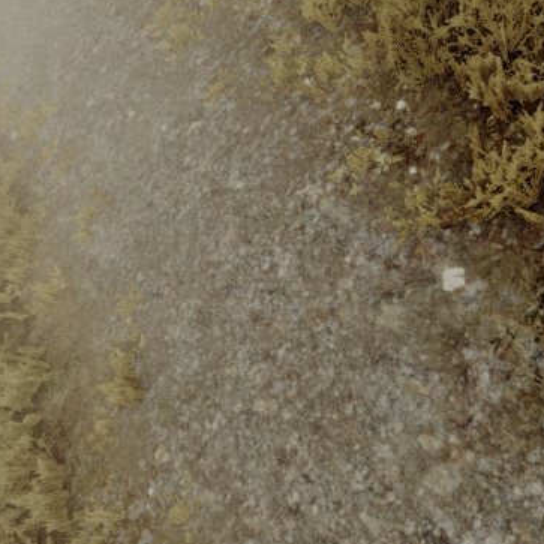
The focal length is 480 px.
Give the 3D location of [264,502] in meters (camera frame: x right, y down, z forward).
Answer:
(-0.02, 1.44, 3.11)

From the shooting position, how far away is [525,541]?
216 cm

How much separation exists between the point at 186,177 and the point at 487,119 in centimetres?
286

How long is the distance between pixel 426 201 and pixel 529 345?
3.71 ft

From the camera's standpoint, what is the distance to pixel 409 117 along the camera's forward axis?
10.9 ft

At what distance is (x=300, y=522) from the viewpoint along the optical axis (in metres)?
2.92

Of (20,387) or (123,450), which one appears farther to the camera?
(20,387)

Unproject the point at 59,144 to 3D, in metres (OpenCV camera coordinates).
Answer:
(-2.65, -1.65, 6.58)

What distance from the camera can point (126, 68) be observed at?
619cm

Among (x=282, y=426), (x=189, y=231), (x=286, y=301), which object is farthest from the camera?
(x=189, y=231)

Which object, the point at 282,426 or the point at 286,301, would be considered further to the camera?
the point at 286,301

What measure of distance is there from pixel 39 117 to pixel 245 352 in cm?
527

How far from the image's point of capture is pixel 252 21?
490 cm

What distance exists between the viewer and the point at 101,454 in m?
4.19

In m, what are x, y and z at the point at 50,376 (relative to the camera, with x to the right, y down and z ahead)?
(-2.05, 0.98, 4.98)

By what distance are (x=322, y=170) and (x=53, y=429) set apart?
3335mm

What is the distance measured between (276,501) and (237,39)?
4.27 m

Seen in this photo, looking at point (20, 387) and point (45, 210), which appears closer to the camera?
point (20, 387)

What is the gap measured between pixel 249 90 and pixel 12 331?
11.9ft

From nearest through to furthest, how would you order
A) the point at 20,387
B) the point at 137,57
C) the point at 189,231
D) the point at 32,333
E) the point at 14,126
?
the point at 189,231, the point at 20,387, the point at 32,333, the point at 137,57, the point at 14,126

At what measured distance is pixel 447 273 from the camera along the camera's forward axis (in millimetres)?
2798

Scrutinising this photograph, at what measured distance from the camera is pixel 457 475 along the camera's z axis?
2.43 metres

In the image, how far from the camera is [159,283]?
444 cm
